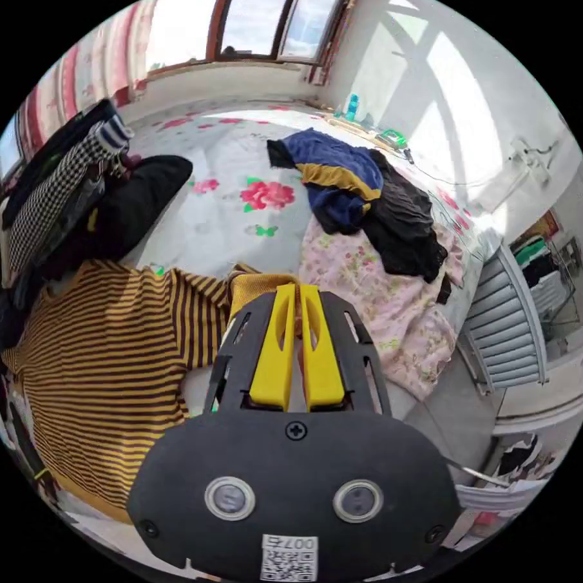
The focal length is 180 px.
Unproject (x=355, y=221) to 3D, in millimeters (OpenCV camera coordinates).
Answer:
(166, -180, 424)

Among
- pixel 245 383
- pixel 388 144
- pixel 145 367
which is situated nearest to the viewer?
pixel 245 383

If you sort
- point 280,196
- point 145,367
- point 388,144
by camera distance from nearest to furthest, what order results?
point 145,367, point 280,196, point 388,144

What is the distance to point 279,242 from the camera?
39.5cm

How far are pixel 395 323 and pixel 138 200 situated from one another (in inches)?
23.95

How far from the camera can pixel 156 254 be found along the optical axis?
1.090 feet

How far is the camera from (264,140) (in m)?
0.62

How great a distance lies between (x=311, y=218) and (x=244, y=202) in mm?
183

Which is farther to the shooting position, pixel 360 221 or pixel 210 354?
pixel 360 221

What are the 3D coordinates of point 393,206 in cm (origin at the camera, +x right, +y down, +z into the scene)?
(31.6, -26.2, 46.7)

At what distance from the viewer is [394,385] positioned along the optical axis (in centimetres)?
30.1

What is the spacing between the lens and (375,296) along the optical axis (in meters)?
0.37

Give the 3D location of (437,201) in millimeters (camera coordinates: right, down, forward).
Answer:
(788, -481, 700)

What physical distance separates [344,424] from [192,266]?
0.38 meters

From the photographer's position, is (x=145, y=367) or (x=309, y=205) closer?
(x=145, y=367)

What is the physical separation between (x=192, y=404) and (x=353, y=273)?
1.308 ft

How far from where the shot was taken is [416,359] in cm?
32.1

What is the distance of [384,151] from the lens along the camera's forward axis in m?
0.84

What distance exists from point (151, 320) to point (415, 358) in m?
0.53

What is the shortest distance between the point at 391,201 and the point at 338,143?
0.49 meters

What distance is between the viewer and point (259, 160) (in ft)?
1.75

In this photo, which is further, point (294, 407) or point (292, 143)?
point (292, 143)

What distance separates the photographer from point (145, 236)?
344mm
